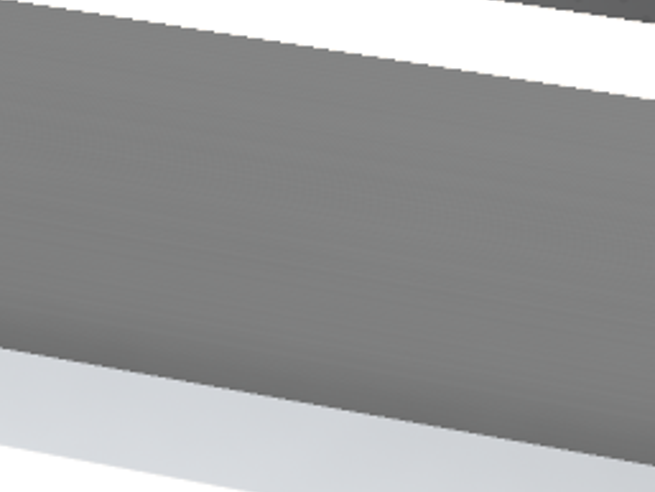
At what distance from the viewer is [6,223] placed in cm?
44.1

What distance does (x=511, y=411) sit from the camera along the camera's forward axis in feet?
1.548

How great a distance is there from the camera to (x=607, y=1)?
1.765 feet

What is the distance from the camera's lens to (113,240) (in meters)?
0.436
